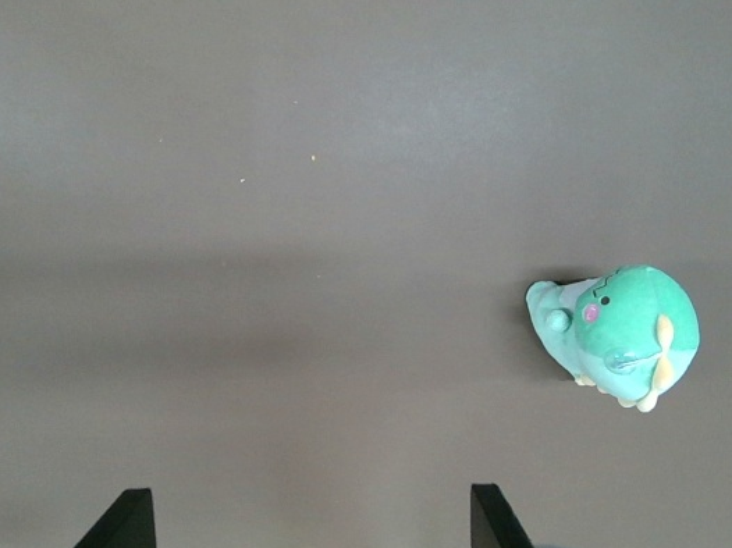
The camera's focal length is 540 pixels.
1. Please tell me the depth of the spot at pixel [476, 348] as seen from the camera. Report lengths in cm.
It's roughly 65.1 cm from the lens.
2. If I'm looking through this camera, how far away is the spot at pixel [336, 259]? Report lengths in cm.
Its depth is about 62.7 cm.
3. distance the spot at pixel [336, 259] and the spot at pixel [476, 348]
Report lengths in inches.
It comes to 7.9 in.
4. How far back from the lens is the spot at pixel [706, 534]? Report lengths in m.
Roughly 0.707 m from the viewpoint.
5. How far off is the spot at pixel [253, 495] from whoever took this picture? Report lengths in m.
It's about 0.678 m away.
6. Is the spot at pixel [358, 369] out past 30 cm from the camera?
Yes
